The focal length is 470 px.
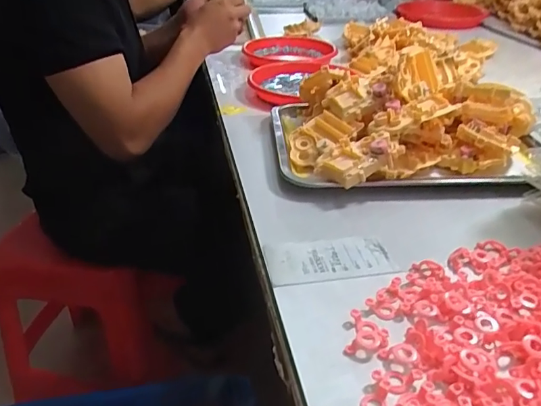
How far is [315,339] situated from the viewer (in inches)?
14.39

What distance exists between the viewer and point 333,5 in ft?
4.986

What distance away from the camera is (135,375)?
123.0 centimetres

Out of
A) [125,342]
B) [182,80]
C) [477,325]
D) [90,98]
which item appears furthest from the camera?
[125,342]

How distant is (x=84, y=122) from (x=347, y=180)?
1.471 ft

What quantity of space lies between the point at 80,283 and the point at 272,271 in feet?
2.075

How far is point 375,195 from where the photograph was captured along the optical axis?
54.5 cm

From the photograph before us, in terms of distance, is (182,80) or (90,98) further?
(182,80)

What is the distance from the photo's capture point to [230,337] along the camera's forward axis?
1221mm

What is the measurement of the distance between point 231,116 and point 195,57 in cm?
13.6

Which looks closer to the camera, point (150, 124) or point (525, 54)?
point (150, 124)

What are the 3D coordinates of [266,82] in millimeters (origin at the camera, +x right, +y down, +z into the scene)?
(-8, -232, 911)

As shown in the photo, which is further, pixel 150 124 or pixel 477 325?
pixel 150 124

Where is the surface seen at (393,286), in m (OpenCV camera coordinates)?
(0.106, 0.072, 0.407)

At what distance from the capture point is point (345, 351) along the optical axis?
1.155 feet

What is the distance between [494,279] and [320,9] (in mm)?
1307

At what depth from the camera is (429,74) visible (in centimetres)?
64.4

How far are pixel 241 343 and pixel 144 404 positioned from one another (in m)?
0.320

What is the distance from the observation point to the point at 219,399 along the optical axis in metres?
0.979

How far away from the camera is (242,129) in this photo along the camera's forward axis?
74.7 cm

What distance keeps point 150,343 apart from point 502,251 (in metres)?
0.974

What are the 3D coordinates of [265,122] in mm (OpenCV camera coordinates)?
(-8, -128, 749)

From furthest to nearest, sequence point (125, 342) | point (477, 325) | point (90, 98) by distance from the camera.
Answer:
1. point (125, 342)
2. point (90, 98)
3. point (477, 325)
